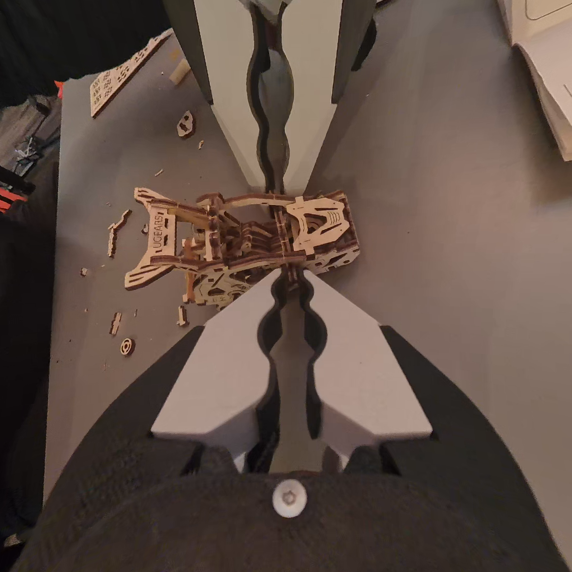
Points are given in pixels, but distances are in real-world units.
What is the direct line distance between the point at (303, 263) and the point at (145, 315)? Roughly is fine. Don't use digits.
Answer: fifteen centimetres
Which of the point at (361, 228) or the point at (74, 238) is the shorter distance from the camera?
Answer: the point at (361, 228)
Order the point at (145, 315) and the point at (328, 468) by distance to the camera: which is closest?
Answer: the point at (328, 468)
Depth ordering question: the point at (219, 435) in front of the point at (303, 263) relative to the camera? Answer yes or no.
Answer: yes
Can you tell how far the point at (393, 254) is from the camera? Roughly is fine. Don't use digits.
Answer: fifteen centimetres
